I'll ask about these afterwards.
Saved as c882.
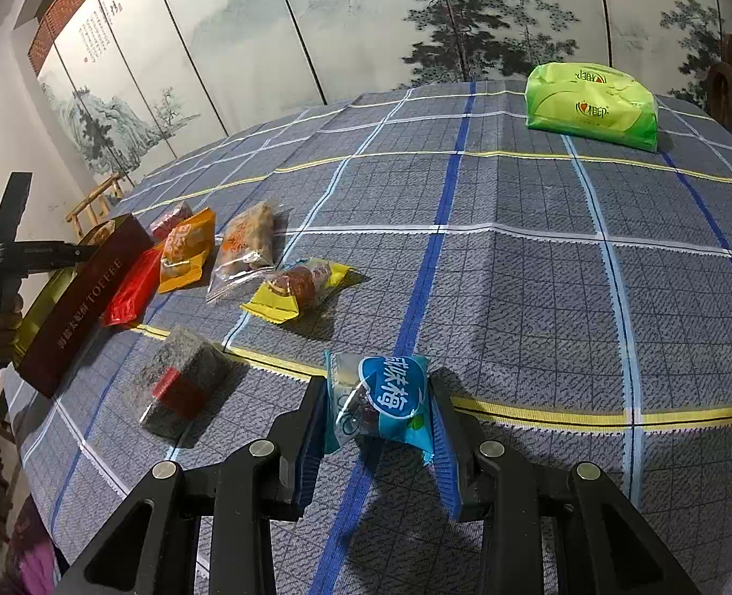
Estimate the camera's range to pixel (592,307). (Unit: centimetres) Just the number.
12.9
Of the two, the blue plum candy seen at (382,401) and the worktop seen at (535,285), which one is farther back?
worktop
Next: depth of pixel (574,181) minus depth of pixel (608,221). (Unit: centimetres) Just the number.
3.4
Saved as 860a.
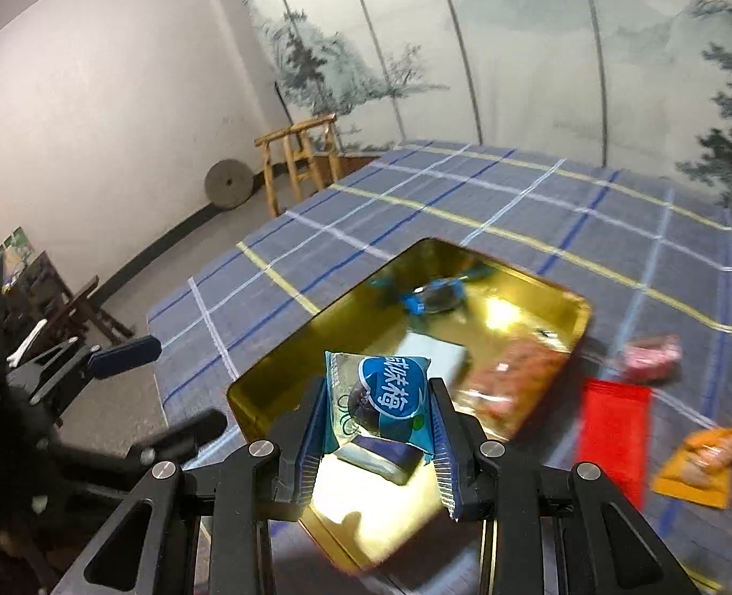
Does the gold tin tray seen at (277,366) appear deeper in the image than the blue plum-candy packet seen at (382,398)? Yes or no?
Yes.
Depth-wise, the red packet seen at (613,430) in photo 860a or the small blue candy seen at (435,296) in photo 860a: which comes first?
red packet
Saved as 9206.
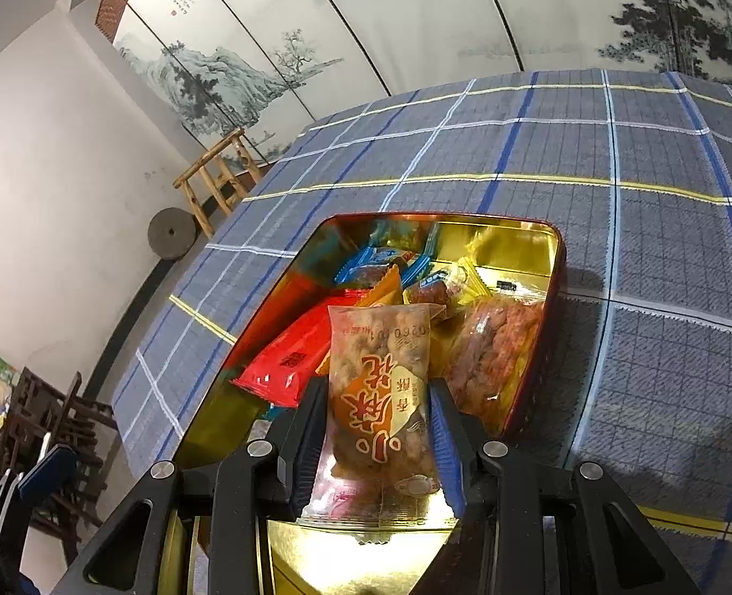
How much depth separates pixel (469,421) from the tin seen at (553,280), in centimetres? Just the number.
3.6
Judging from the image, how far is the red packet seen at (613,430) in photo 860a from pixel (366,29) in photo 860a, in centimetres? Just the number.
165.2
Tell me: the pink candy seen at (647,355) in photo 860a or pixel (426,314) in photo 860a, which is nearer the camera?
pink candy seen at (647,355) in photo 860a
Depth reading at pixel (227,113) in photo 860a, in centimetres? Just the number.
255.5
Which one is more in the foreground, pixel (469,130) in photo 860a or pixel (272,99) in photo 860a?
pixel (469,130) in photo 860a
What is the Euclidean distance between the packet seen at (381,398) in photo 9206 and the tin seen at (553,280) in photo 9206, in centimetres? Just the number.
8.8
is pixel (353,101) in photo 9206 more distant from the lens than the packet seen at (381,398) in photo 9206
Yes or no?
Yes.
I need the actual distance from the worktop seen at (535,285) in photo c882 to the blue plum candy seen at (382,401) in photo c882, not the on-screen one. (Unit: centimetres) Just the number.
10.0
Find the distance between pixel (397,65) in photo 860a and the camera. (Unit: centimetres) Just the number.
119.4
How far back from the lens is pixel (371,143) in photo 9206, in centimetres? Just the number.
42.8
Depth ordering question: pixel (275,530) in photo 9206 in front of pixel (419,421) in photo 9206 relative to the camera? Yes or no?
No.
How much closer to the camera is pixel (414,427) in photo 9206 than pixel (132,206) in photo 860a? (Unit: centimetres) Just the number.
228.2
